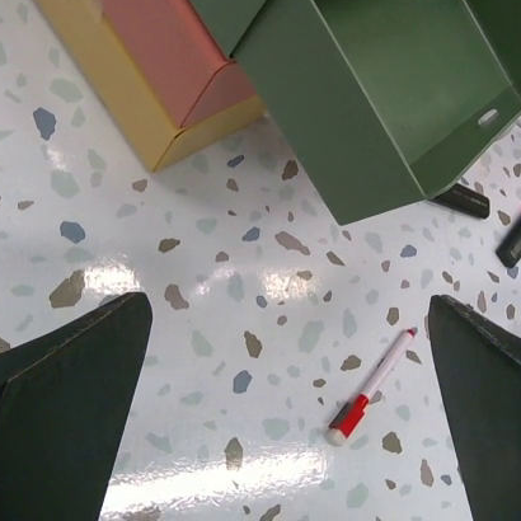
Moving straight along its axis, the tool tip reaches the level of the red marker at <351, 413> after 2.0 in.
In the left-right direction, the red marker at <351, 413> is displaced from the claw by 1.3 in to the right.
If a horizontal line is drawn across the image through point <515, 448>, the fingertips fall above it.
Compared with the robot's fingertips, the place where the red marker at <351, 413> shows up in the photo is lower.
